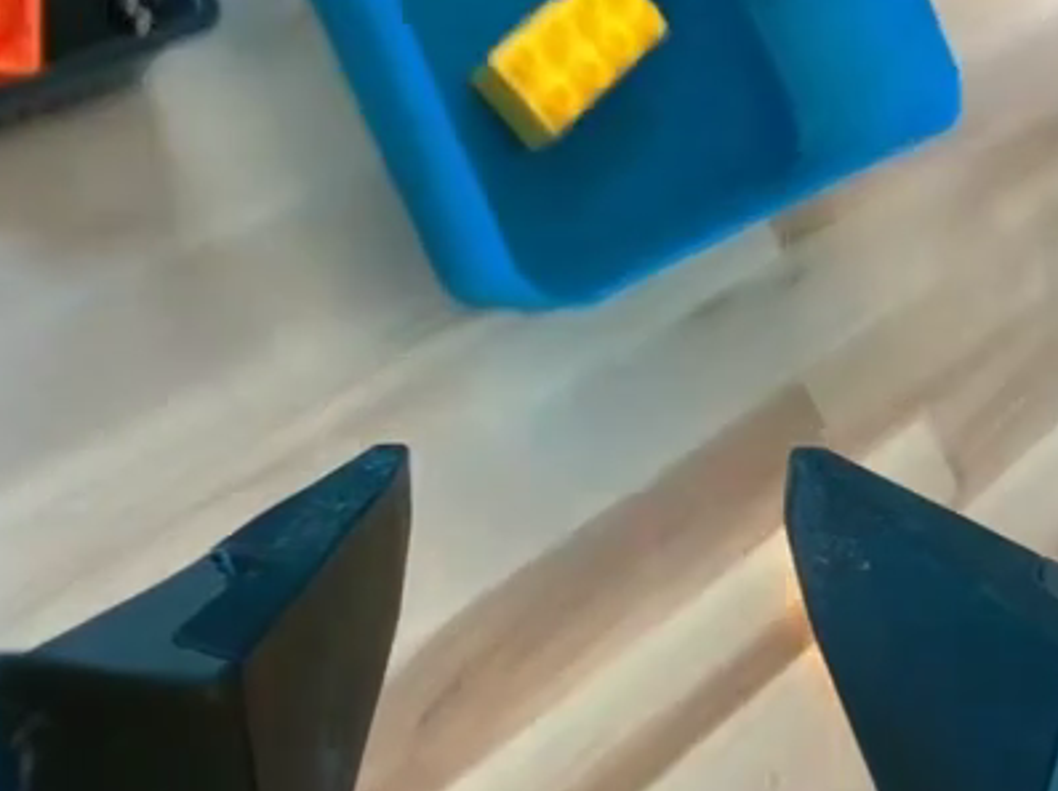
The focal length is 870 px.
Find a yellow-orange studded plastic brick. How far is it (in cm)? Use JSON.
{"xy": [558, 65], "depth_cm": 28.0}
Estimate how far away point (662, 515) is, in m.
0.302
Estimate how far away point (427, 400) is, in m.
0.273
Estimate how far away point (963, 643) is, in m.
0.071
